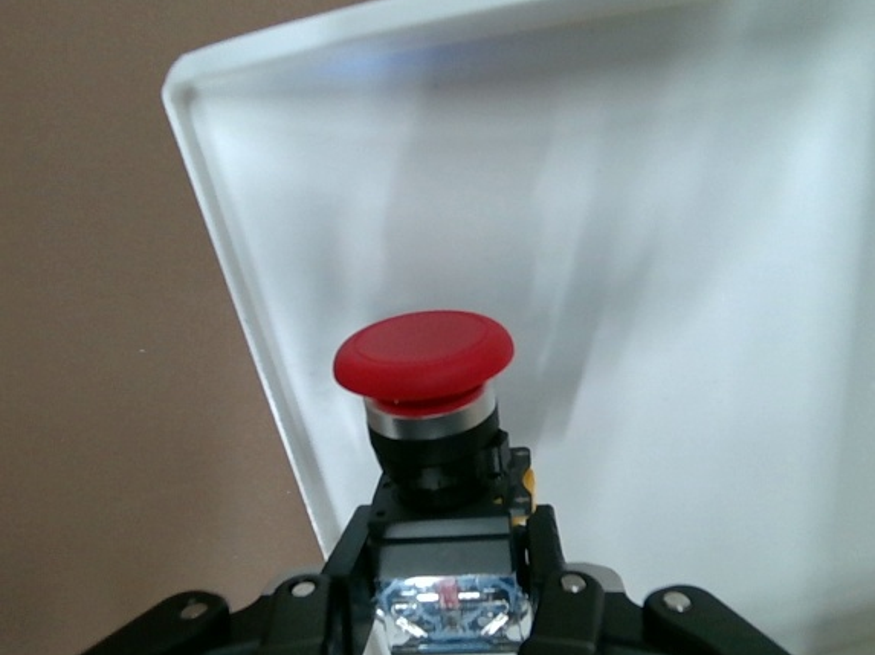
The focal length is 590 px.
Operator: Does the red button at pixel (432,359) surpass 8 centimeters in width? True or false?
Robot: False
